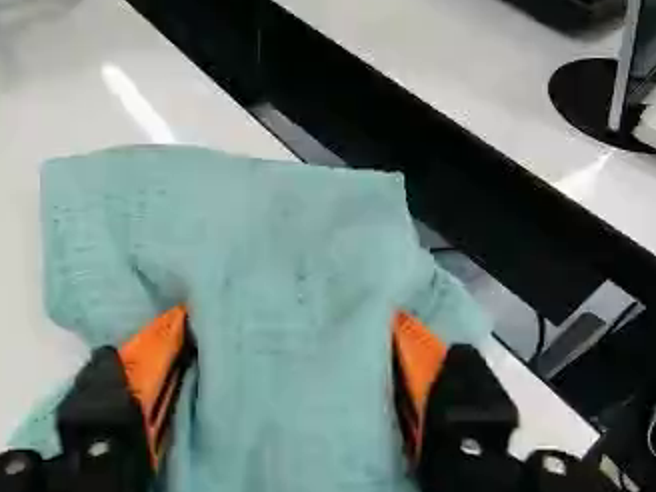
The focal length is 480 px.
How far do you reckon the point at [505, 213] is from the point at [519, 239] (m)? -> 0.018 meters
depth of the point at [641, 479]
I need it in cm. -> 78.6 centimeters
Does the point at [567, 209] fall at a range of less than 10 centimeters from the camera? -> no
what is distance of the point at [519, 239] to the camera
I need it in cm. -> 29.8 centimeters
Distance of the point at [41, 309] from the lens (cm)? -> 21.0 centimeters
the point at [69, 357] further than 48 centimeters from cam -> no
